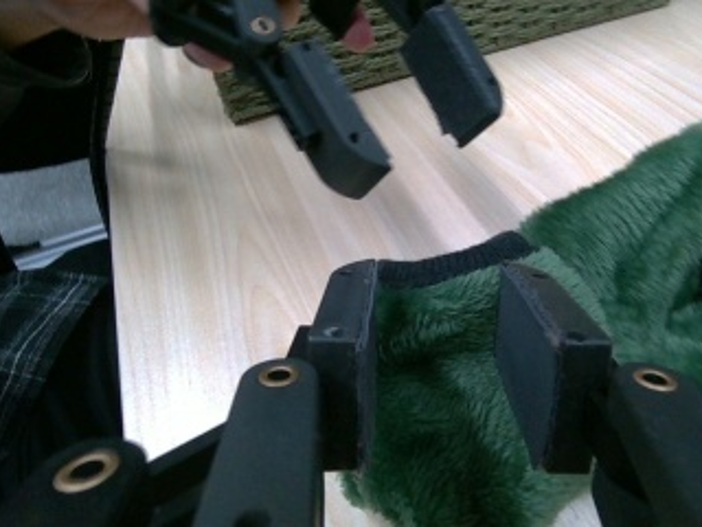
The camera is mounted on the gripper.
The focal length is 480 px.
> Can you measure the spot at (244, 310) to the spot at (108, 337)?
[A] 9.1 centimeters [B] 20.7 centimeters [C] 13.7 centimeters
C
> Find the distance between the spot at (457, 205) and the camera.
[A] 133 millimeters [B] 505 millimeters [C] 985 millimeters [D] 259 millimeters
D
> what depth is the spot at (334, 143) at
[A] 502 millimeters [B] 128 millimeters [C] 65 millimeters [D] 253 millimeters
B
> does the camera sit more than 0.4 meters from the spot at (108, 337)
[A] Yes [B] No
B
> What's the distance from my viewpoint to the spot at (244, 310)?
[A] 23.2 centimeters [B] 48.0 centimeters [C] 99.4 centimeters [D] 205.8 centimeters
A
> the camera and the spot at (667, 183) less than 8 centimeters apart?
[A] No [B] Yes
A
